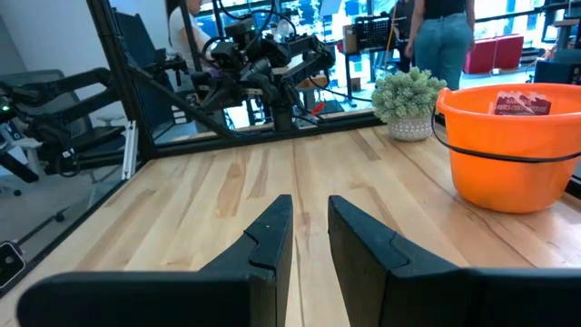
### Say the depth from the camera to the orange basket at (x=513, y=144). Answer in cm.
Estimated at 30.2 centimeters.

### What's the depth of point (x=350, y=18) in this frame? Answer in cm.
Approximately 434.0 centimeters.

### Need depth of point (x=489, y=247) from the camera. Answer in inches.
Point (x=489, y=247) sits about 12.5 inches away.

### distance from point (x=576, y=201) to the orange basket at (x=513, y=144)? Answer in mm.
I get 155 millimeters.

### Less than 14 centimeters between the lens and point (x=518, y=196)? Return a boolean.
false

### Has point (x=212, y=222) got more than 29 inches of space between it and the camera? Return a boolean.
false

